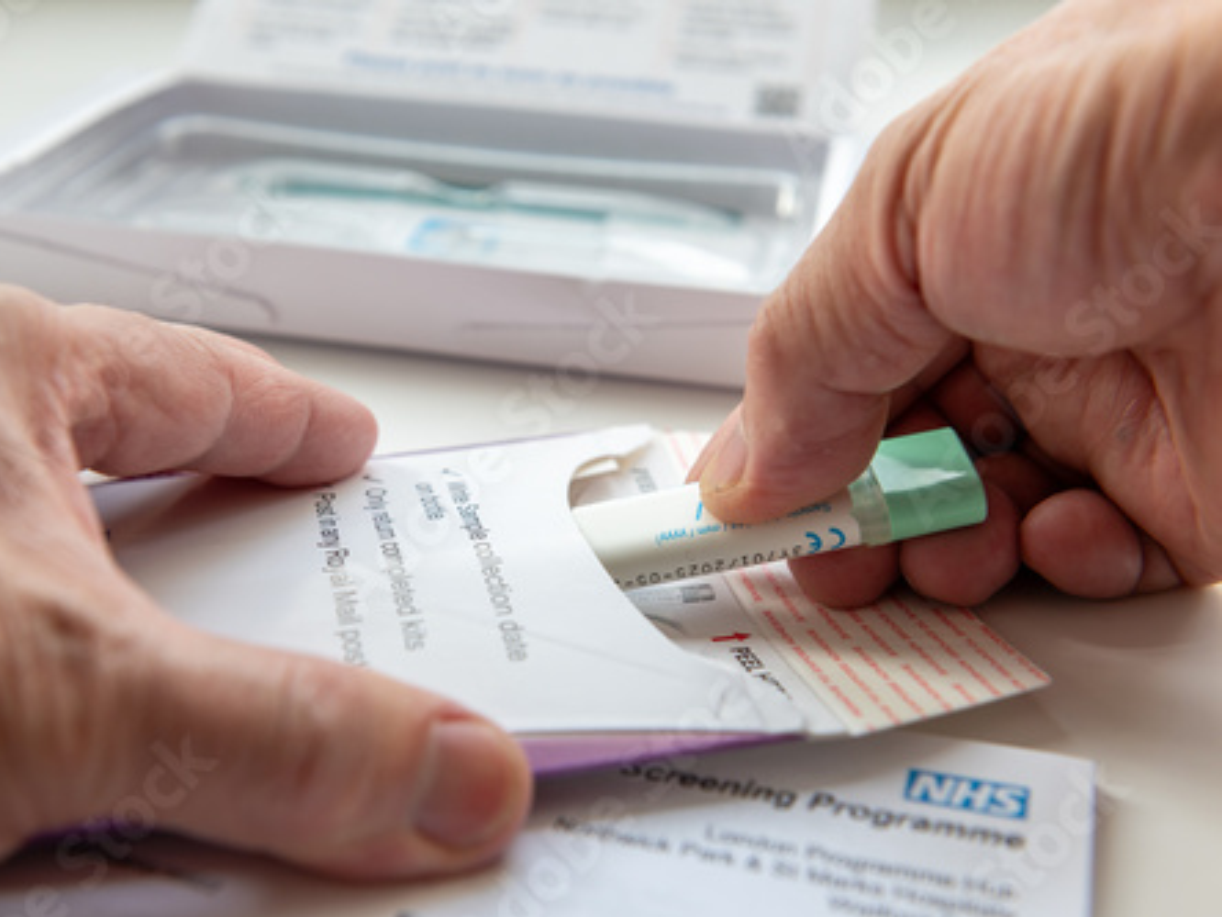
**Question:** For this image, is the white envelope less than 0.41 metres away from the camera? Return JSON.
**Answer:** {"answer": true}

**Question:** i need the depth for pixel (331, 563)
Answer in m. Return JSON.
**Answer:** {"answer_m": 0.264}

**Question:** At what distance from the camera does the plastic tray inside box at pixel (433, 194) appear? Answer in m. Return JSON.
**Answer:** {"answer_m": 0.422}

**Question:** How much deeper does pixel (562, 568) sit in the image than pixel (405, 775)? Answer in m. Return JSON.
**Answer:** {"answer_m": 0.045}

**Question:** What is the distance between the camera and pixel (1049, 764)? Answer in m. Return JSON.
**Answer:** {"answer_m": 0.249}

